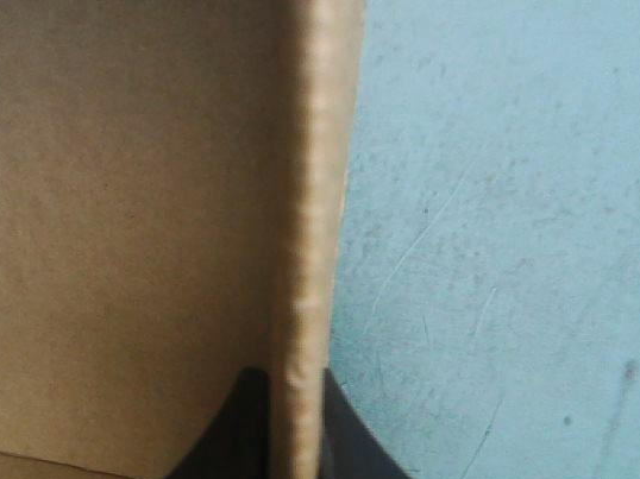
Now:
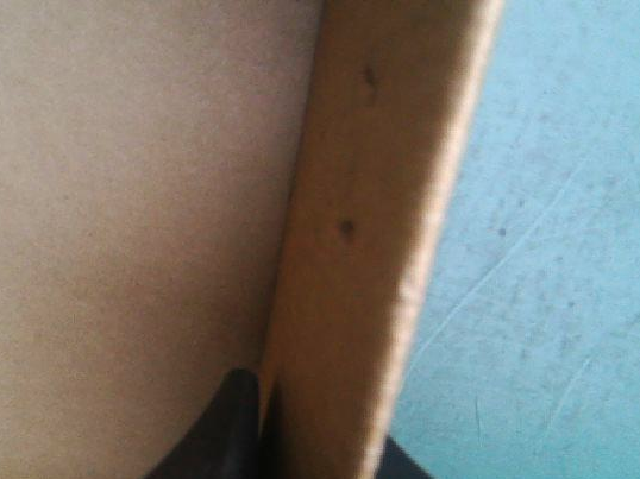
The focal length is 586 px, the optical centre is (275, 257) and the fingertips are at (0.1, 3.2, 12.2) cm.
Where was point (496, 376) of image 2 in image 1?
[434, 301]
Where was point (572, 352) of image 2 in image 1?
[483, 284]
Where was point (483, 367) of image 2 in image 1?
[425, 295]
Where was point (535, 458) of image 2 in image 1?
[470, 357]
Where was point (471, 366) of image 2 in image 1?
[417, 295]
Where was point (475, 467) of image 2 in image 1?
[429, 364]
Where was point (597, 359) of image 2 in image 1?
[500, 289]
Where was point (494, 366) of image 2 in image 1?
[432, 294]
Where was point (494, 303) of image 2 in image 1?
[426, 254]
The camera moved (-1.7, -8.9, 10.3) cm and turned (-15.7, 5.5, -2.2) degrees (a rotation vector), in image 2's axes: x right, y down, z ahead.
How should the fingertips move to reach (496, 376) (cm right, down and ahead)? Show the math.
In image 1: (434, 301)
Lens distortion: small
Corrected for the turn = (434, 301) rotated by (15.7, -5.5, 2.2) degrees = (378, 145)
Parallax in y = 145 − 376 = -231 px
Pixels from centre = 145 − 257 = -112 px
Depth = (focal length × move down − pixels from centre × move ahead) ÷ parallax = (586 × (-8.9) − (-112) × 10.3) ÷ (-231) = (-5215.4 − (-1153.6)) ÷ (-231) = -4061.8 ÷ (-231) = 17.6 cm
Right of the camera = (x − centre x) × depth ÷ focal length = (496 − 275) × 17.6 ÷ 586 = 6.6 cm
Down from the camera = (y − centre y) × depth ÷ focal length = (376 − 257) × 17.6 ÷ 586 = 3.6 cm
From the fingertips = (right, down, depth) − fingertips = (6.6, 3.6, 17.6) − (0.1, 3.2, 12.2) = (6.5, 0.4, 5.4) cm
Between the fingers? no
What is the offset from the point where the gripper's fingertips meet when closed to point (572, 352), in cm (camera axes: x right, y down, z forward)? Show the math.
In image 1: (483, 284)
Lens distortion: small
Corrected for the turn = (483, 284) rotated by (15.7, -5.5, 2.2) degrees = (427, 130)
Parallax in y = 130 − 352 = -222 px
Pixels from centre = 130 − 257 = -127 px
Depth = (focal length × move down − pixels from centre × move ahead) ÷ parallax = (586 × (-8.9) − (-127) × 10.3) ÷ (-222) = (-5215.4 − (-1308.1)) ÷ (-222) = -3907.3 ÷ (-222) = 17.6 cm
Right of the camera = (x − centre x) × depth ÷ focal length = (572 − 275) × 17.6 ÷ 586 = 8.9 cm
Down from the camera = (y − centre y) × depth ÷ focal length = (352 − 257) × 17.6 ÷ 586 = 2.9 cm
From the fingertips = (right, down, depth) − fingertips = (8.9, 2.9, 17.6) − (0.1, 3.2, 12.2) = (8.8, -0.3, 5.4) cm
Between the fingers? no
